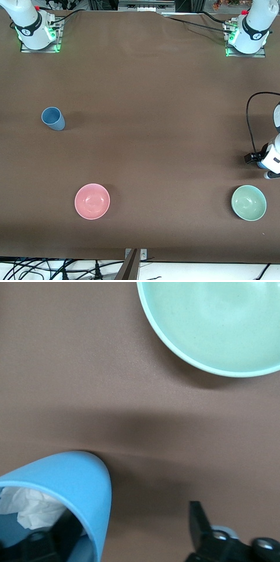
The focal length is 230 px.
Report the depth value at the blue cup at (81, 480). (in centimeters)
=> 13.7 centimeters
What is the depth value of the point at (138, 508)? (in centimeters)
=> 21.6 centimeters
From the camera, how far is the point at (231, 351)? (in centimeters)
=> 17.6 centimeters
farther from camera: the point at (175, 433) than the point at (217, 359)? True or false?
=> true
how about the point at (230, 424), is it farther than 30 centimeters from the camera
True or false?
=> false
Where along the depth axis is the point at (213, 305), counting from the camera? (in centimeters)
=> 18.2 centimeters
How far away from the viewer does the point at (67, 321) sit? (in centimeters)
=> 19.6 centimeters
